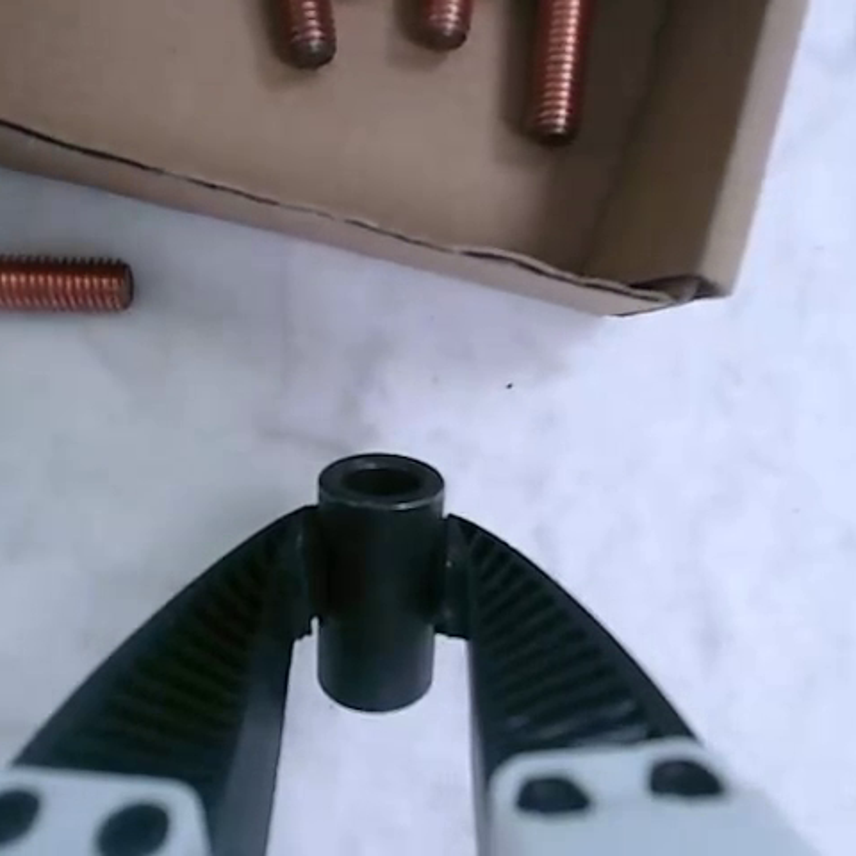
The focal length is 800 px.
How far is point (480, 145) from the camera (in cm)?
15.1
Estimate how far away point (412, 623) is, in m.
0.125
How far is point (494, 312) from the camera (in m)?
0.153
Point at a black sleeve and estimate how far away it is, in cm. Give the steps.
Location: (378, 589)
Edge pixels: (374, 453), (374, 710)
Apparent span = 710 − 453 = 257 px
Physical span ≈ 4.1 cm
Distance from the camera = focal length × physical span ÷ apparent span = 800 × 4.1 ÷ 257 = 12.8 cm
